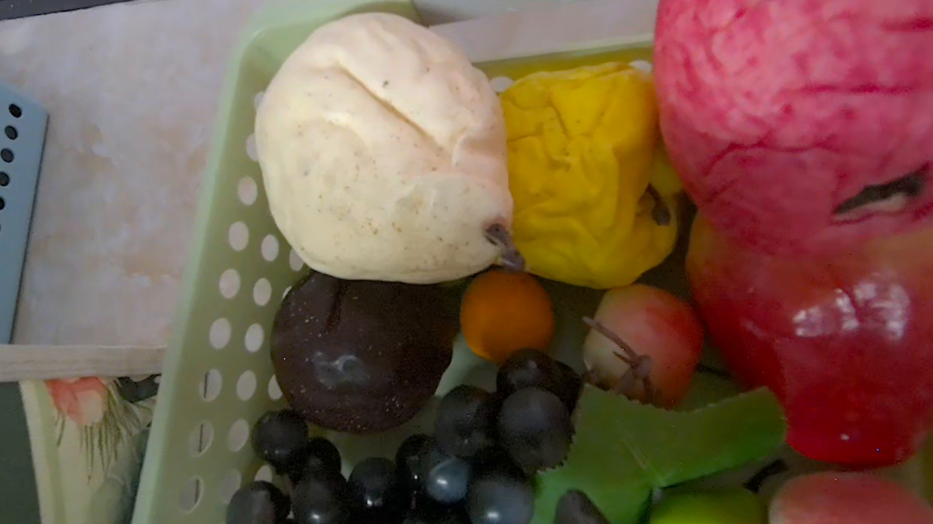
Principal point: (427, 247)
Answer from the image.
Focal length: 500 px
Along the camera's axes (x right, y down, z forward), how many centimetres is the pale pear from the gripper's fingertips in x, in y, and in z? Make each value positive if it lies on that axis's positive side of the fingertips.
(-0.6, -6.9, 2.6)
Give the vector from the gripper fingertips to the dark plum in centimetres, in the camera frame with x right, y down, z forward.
(-1.7, -1.8, 5.6)
